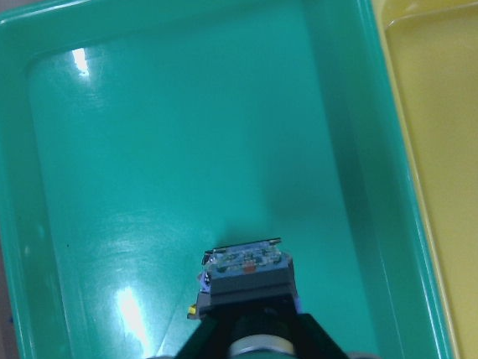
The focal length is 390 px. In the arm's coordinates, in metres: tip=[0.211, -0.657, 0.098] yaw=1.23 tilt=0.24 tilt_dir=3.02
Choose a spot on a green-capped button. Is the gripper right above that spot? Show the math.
Green-capped button: at (247, 275)
Spot straight below the gripper: (254, 300)
Offset right in the image ~ -0.003 m
Offset up in the image ~ 0.024 m
Image right, in the arm's axes = (cos(yaw), sin(yaw)) = (cos(1.23), sin(1.23)) = (0.334, 0.942)
Image up, in the arm's axes = (-sin(yaw), cos(yaw)) = (-0.942, 0.334)
Move = offset right * image right + offset up * image up = -0.003 * (0.334, 0.942) + 0.024 * (-0.942, 0.334) = (-0.024, 0.005) m
Target = tip + move = (0.211, -0.657) + (-0.024, 0.005) = (0.187, -0.652) m
Length of the move = sqrt((-0.024)**2 + 0.005**2) = 0.025 m
Lined up (within 0.02 m)? 0.025 >= 0.02, so no
